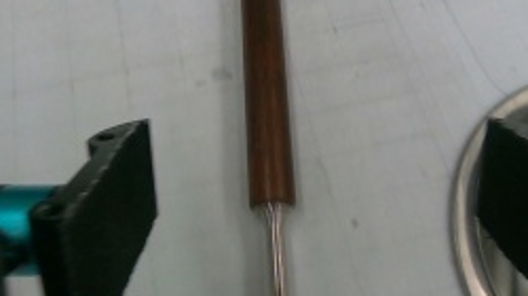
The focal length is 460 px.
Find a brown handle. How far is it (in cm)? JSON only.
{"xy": [269, 151], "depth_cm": 16.7}
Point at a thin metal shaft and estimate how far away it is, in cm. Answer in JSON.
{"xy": [273, 210], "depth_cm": 16.6}
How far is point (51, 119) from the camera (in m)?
0.186
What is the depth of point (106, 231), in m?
0.076
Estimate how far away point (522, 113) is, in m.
0.185
